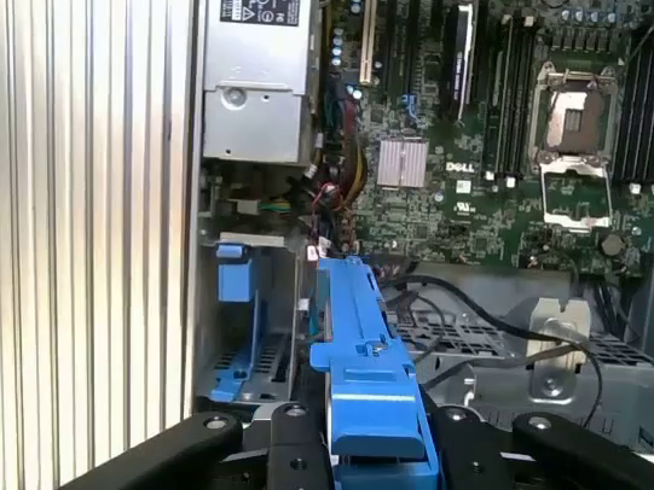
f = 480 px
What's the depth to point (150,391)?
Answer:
Somewhere near 0.512 m.
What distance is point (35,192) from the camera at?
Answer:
I'd estimate 0.508 m.
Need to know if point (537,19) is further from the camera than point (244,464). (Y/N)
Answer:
Y
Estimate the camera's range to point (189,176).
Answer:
I'd say 0.323 m.
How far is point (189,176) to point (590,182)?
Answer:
Around 0.376 m.
